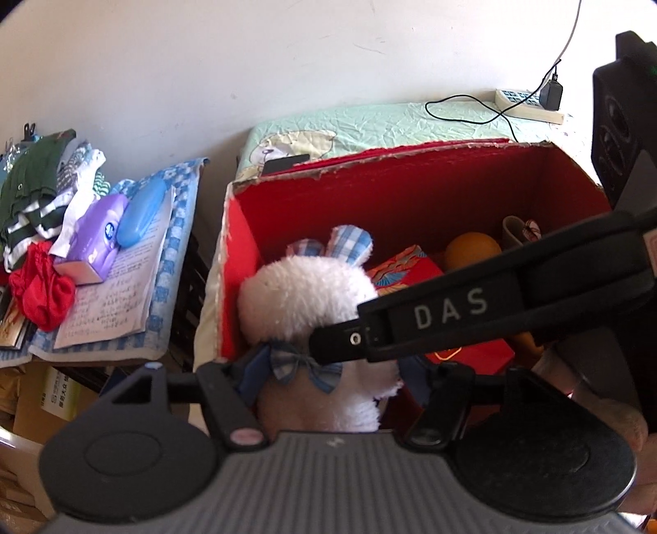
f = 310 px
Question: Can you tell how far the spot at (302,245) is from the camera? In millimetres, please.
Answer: Around 227 mm

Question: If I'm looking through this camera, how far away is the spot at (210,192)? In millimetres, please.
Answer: Around 698 mm

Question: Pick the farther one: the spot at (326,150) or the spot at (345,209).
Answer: The spot at (326,150)

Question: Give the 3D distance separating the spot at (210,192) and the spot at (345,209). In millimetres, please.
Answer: Around 582 mm

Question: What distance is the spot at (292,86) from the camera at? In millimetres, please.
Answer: Around 526 mm

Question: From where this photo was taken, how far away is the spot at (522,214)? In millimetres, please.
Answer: Around 272 mm

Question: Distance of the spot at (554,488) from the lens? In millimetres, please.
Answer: Around 35 mm

